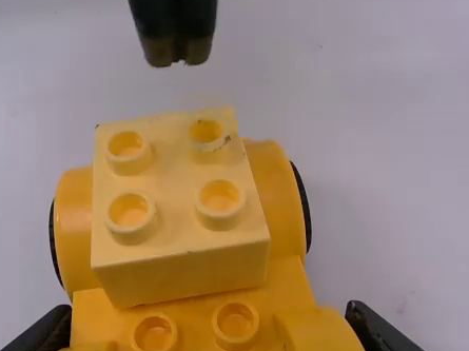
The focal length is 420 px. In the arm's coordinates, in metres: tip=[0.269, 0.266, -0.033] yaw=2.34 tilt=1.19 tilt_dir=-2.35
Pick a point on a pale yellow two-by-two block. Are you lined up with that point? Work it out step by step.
Pale yellow two-by-two block: pixel (178, 214)
Going straight down, the gripper lands at: (208, 327)
Offset right in the picture ≈ -0.003 m
Offset up in the picture ≈ 0.010 m
Picture right, in the arm's axes = (cos(yaw), sin(yaw)) = (cos(2.34), sin(2.34)) = (-0.696, 0.718)
Picture up, in the arm's axes = (-sin(yaw), cos(yaw)) = (-0.718, -0.696)
Move = offset right * picture right + offset up * picture up = -0.003 * (-0.696, 0.718) + 0.010 * (-0.718, -0.696) = (-0.005, -0.009) m
Goal = tip + move = (0.269, 0.266) + (-0.005, -0.009) = (0.264, 0.257) m
Distance to move = sqrt((-0.005)^2 + (-0.009)^2) = 0.010 m
Lined up (within 0.02 m)? 0.010 < 0.02, so yes
